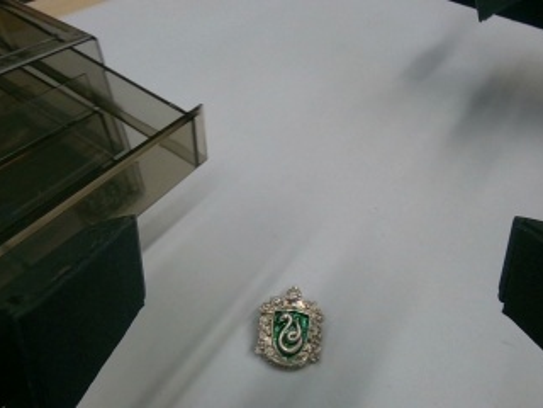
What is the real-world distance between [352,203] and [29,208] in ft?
0.607

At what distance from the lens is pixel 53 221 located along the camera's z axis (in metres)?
0.112

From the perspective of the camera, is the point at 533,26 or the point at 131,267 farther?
the point at 533,26

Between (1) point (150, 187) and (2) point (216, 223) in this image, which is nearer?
(1) point (150, 187)

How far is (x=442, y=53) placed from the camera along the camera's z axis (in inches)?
15.38

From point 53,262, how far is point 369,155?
24.8cm

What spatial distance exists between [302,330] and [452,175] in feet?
0.572

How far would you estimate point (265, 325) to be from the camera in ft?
0.608

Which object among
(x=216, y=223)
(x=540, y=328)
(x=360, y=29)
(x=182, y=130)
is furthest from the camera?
(x=360, y=29)

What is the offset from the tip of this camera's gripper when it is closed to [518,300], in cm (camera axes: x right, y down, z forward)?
(3.6, 1.2, -4.0)

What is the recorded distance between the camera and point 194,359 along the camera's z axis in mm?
183

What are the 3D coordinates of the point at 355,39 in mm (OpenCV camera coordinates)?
(91, -178, 395)

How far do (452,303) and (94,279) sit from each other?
0.200 metres

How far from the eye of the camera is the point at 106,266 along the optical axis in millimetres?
75

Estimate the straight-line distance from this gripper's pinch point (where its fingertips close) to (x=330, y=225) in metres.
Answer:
0.128

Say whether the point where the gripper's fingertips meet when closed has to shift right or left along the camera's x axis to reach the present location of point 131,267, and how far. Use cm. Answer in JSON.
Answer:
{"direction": "left", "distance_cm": 4.6}

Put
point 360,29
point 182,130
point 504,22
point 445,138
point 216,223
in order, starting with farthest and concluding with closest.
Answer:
point 504,22
point 360,29
point 445,138
point 216,223
point 182,130

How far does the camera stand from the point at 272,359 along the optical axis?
0.591 feet

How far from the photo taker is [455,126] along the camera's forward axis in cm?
31.3

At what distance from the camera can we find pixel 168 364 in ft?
0.593

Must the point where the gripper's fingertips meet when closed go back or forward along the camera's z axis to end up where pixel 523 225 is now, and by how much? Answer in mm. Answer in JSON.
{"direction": "back", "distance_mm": 40}

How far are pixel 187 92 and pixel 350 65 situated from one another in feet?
0.532

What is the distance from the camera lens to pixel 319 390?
176 millimetres

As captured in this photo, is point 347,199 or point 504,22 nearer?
point 347,199

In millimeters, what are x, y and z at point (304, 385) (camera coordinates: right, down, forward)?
(16, 88, 178)

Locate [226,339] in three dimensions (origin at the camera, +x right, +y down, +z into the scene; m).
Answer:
(-0.023, 0.069, 0.190)

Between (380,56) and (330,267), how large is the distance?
0.852 feet
